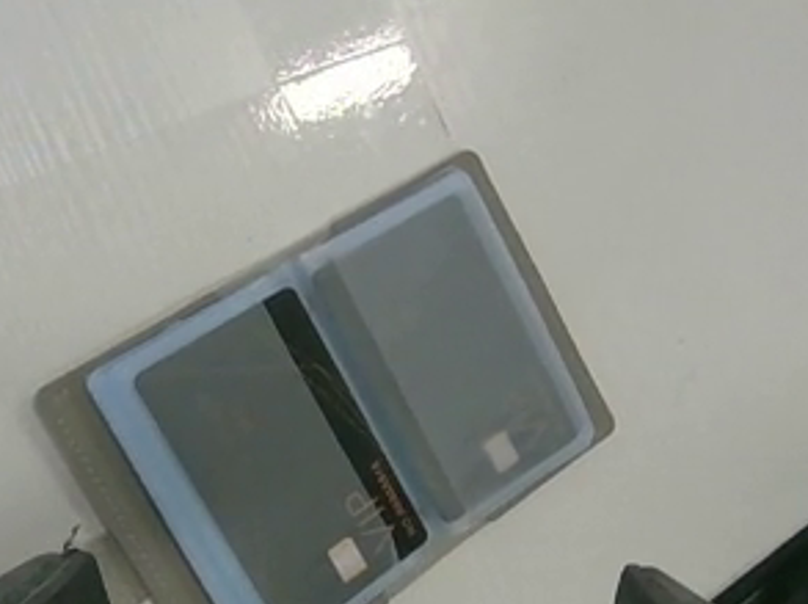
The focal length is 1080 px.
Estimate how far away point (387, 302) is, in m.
0.315
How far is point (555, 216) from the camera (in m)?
0.357
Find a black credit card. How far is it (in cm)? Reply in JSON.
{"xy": [257, 415], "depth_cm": 29.5}
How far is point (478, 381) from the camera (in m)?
0.327
